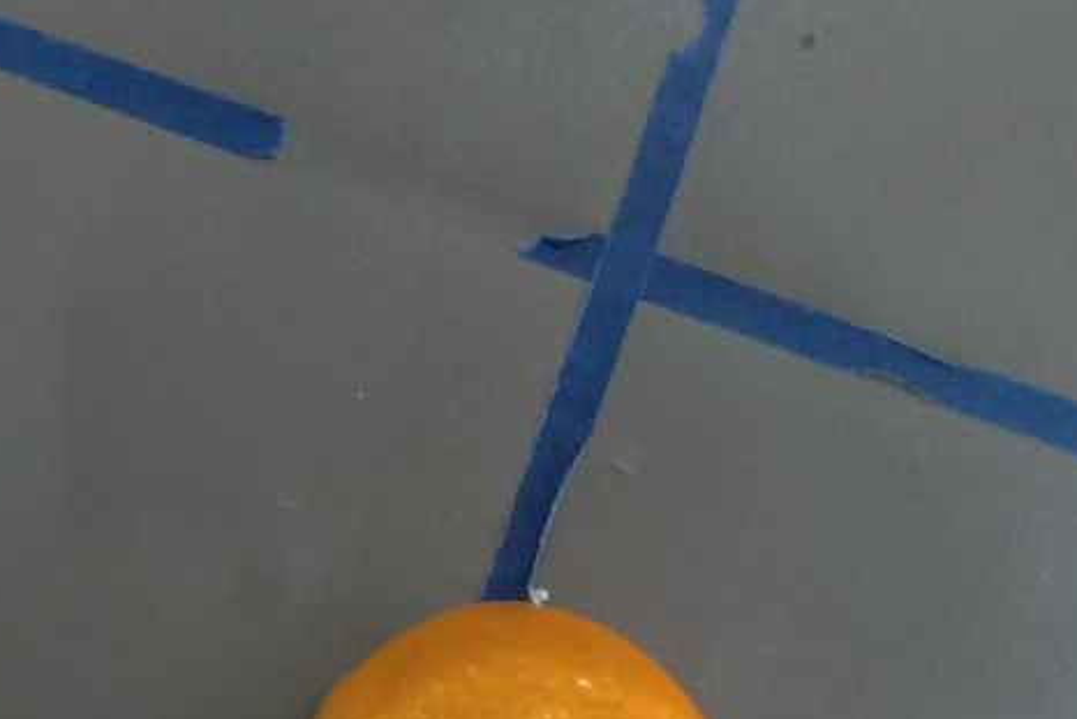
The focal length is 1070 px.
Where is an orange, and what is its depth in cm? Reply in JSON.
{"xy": [488, 687], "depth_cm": 15.6}
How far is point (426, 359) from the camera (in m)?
0.206
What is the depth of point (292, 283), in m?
0.207
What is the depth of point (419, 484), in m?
0.203
